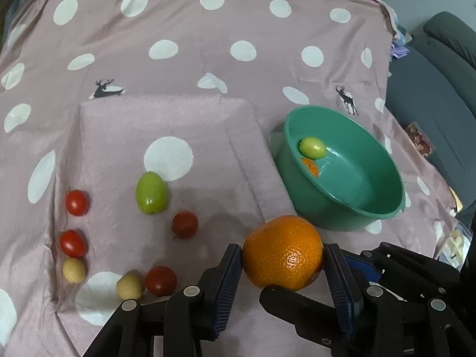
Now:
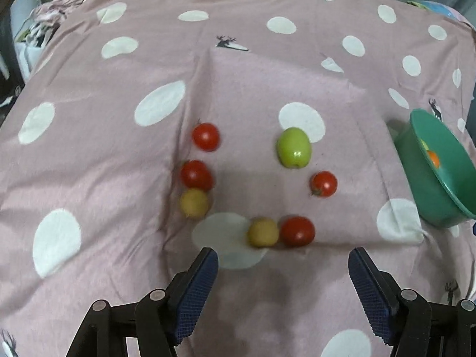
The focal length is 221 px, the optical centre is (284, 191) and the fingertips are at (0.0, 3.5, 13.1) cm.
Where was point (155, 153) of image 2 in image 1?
[40, 231]
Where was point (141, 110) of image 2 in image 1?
[32, 185]
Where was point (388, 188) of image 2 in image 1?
[264, 208]
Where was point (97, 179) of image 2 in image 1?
[12, 259]
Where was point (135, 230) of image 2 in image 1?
[41, 300]
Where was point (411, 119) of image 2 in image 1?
[286, 122]
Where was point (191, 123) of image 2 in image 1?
[64, 192]
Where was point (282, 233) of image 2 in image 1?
[146, 286]
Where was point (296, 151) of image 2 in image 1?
[148, 198]
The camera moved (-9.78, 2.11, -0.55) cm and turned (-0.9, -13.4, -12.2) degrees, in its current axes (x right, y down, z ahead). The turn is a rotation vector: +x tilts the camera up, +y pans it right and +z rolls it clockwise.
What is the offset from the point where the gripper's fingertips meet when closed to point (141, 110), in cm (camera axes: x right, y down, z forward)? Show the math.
Same point in image 1: (32, 185)
Lens distortion: too large to triangulate
Depth ≈ 20.1 cm
Right of the camera ≈ -16.2 cm
Down from the camera ≈ -9.2 cm
From the fingertips = (right, down, depth) − fingertips = (-16.2, -9.2, 20.1) − (0.0, 3.5, 13.1) = (-16.2, -12.7, 7.0) cm
Would closing now pinch that exact spot? no
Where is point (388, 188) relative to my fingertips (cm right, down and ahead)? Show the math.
Same point in image 1: (264, 208)
Lens distortion: too large to triangulate
Depth ≈ 25.8 cm
Right of the camera ≈ 13.2 cm
Down from the camera ≈ -0.5 cm
From the fingertips = (right, down, depth) − fingertips = (13.2, -0.5, 25.8) − (0.0, 3.5, 13.1) = (13.2, -4.0, 12.7) cm
Would closing now pinch that exact spot? no
